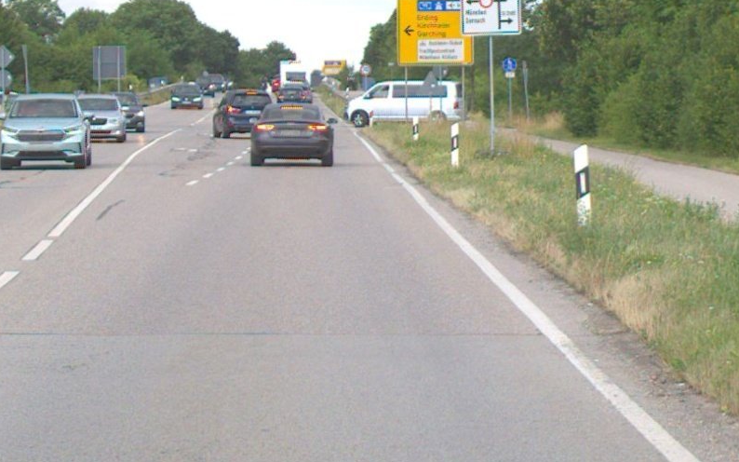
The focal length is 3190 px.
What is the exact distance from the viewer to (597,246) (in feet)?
84.6

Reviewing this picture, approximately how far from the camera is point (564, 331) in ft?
67.9

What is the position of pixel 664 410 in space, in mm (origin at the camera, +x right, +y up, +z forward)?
(1440, -870, 15634)

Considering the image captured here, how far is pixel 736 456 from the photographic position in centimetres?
1366

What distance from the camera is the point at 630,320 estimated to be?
2147 cm

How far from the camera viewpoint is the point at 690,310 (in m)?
19.6

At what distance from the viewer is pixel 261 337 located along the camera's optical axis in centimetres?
1981

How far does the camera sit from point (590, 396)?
53.6ft

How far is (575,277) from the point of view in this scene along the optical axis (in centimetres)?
2621

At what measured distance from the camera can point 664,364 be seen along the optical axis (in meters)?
18.2
